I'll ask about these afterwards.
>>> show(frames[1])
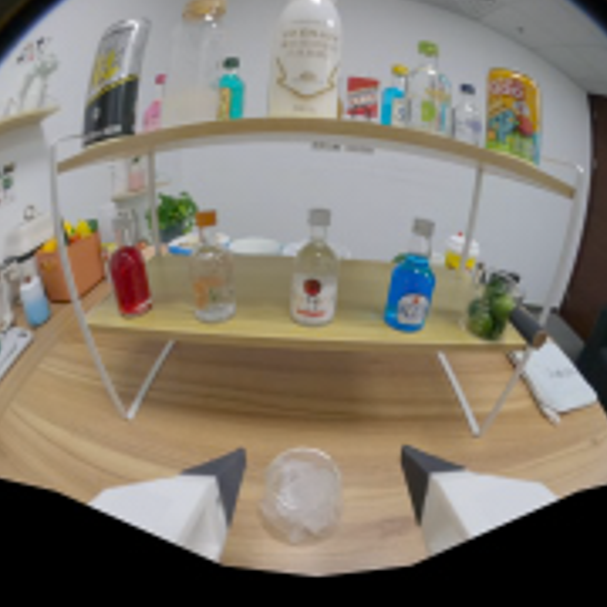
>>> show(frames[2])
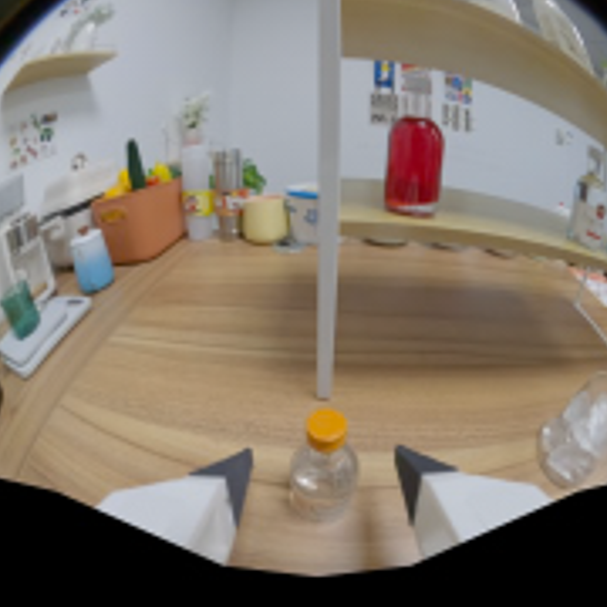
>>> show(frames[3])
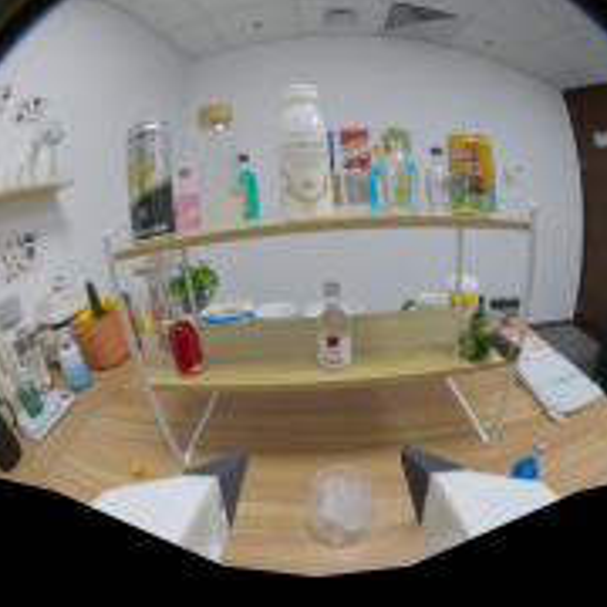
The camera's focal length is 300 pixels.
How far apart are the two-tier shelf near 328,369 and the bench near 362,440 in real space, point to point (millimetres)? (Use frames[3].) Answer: Roughly 176mm.
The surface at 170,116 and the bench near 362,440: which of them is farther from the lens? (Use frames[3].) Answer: The surface at 170,116 is deeper.
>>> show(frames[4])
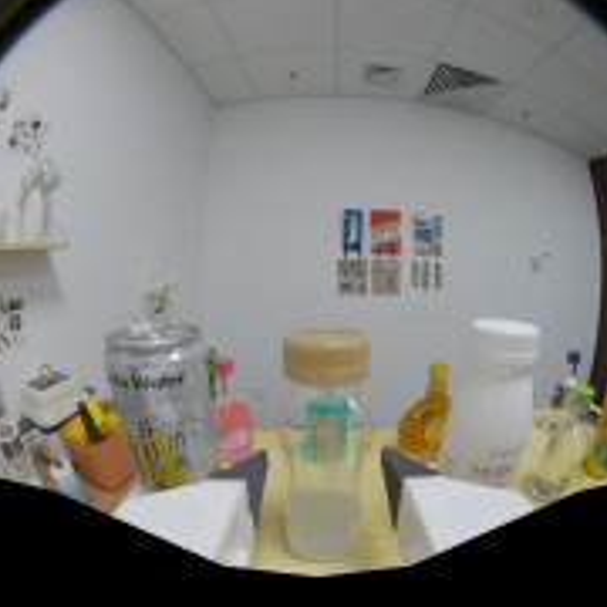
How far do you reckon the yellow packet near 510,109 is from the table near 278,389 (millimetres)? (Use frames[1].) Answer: That's roughly 431mm.
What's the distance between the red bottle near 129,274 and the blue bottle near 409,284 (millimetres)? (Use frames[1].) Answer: roughly 253mm
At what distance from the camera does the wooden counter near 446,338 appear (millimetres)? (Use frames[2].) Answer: That's 318mm.
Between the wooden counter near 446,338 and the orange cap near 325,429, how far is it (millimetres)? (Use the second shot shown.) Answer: Somewhere around 256mm.
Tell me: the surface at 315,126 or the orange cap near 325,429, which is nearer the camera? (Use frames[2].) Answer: I'd say the orange cap near 325,429.
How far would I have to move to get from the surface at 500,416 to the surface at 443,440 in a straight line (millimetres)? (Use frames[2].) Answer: Somewhere around 69mm.
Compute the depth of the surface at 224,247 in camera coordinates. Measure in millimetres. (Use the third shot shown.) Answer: That's 2124mm.
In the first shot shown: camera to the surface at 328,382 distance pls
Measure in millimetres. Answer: Somewhere near 419mm.
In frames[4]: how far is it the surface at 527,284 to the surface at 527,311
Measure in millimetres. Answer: Around 211mm.
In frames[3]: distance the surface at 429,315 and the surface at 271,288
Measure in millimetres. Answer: I'd say 1803mm.
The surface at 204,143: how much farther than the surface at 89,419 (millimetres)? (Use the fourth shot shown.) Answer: Roughly 1310mm.
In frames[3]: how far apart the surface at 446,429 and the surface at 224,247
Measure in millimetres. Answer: I'd say 2005mm.
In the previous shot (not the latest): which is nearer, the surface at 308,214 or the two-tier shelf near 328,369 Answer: The surface at 308,214.
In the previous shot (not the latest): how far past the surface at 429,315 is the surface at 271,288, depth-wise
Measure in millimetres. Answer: Around 1741mm, I think.
